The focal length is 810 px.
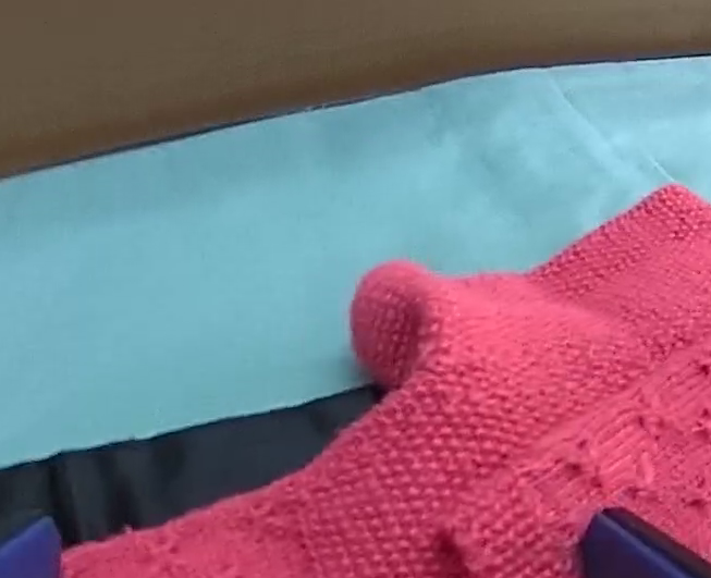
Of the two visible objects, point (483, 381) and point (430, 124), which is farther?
point (430, 124)

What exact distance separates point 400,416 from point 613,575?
5.5 cm

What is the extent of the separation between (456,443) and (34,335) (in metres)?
0.132

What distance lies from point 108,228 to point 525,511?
0.179 m

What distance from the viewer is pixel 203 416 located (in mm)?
197

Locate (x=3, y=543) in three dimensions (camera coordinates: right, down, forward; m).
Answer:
(-0.057, 0.041, 0.118)

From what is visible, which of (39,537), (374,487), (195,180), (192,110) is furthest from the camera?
(192,110)

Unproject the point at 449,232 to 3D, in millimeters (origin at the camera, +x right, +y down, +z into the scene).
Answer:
(30, -18, 255)

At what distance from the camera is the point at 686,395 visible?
0.168 meters

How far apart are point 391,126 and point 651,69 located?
131 millimetres

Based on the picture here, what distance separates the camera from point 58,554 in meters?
0.139

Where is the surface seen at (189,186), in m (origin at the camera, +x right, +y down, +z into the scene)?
(-0.058, -0.037, 0.283)

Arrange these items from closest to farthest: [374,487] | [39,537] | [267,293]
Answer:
[39,537], [374,487], [267,293]

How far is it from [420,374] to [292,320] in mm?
67

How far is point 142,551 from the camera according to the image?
16.1 centimetres

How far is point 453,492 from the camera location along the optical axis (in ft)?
0.500

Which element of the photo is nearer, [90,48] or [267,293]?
[267,293]

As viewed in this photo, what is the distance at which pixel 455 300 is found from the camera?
18.5 cm

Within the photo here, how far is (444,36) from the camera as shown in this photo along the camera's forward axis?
0.329 metres

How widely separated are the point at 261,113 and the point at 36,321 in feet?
0.460

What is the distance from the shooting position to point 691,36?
0.364m

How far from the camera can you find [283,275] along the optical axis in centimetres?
24.1
